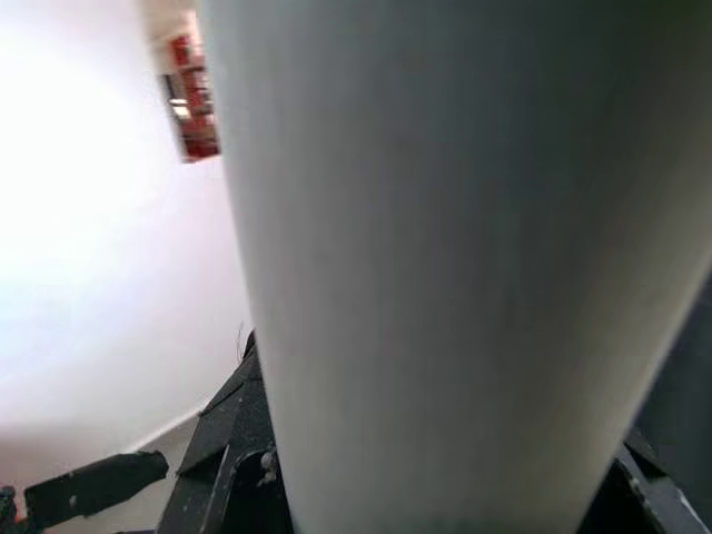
depth of the surface at [683, 263]
Answer in inches. Roughly is fine. Say it as you would aloud.
Answer:
two inches
Give the depth of the surface at [352, 190] relative to the camera. Answer in inches. Roughly is fine. Say it as you would aloud.
Answer:
two inches
Can you tell how far the surface at [394, 431] is from the camera? Answer in inches. Roughly is fine. Say it as you would aloud.
Answer:
two inches
camera to the surface at [690, 199] distance pls
Answer in inches. Roughly is fine. Say it as you would aloud.
Answer:
two inches
what depth is the surface at [481, 267] at
Answer in inches. Roughly is fine. Say it as you would aloud.
Answer:
two inches
Distance between the surface at [394, 431] and the surface at [481, 267] please
Answer in inches. Roughly is fine. Say it as you would aloud.
Answer:
one inch
